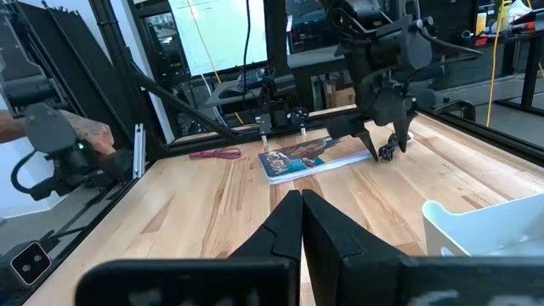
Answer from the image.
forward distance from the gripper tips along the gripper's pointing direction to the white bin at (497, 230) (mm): 131
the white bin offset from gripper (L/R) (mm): right 208
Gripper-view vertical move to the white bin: down
